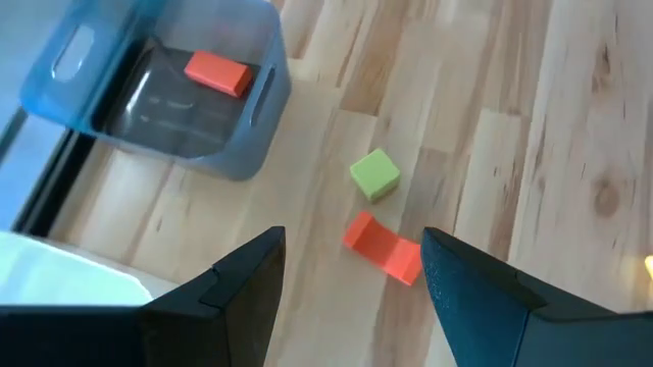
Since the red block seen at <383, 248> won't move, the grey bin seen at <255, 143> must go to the right in the image to meet it.
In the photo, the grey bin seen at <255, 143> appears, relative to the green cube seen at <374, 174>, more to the left.
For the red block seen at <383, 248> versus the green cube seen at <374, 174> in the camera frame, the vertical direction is down.
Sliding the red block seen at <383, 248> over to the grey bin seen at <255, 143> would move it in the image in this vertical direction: up.
